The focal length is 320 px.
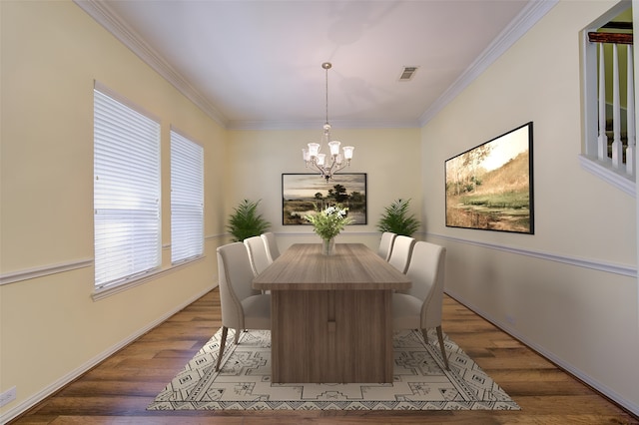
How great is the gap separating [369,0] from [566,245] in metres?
2.47

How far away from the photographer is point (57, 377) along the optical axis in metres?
2.20

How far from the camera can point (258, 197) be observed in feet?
19.7

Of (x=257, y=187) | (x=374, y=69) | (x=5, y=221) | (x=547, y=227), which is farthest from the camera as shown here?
(x=257, y=187)

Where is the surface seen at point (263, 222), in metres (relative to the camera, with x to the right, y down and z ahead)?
(-1.04, 0.19, 5.94)

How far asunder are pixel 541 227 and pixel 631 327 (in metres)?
0.95

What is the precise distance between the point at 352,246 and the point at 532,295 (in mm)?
1966

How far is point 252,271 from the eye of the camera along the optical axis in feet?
9.62

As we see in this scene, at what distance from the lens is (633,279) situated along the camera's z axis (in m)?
1.92

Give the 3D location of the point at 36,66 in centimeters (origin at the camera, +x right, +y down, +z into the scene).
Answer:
(-184, -95, 209)

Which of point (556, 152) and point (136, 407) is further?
point (556, 152)

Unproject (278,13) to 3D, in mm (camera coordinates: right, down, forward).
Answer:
(-354, -1701, 2744)

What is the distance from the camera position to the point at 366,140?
235 inches

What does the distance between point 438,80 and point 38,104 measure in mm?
4111

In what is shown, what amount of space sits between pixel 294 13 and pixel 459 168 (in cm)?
280

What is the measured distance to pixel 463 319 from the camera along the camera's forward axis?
142 inches

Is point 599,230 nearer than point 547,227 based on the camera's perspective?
Yes

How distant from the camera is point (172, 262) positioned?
395 centimetres

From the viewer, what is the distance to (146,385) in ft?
7.45

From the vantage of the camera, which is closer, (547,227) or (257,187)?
(547,227)

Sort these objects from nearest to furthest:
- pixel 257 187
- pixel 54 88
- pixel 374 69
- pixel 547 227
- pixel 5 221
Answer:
pixel 5 221
pixel 54 88
pixel 547 227
pixel 374 69
pixel 257 187

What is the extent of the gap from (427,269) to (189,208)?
11.1ft

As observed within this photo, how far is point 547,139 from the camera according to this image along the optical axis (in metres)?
2.63
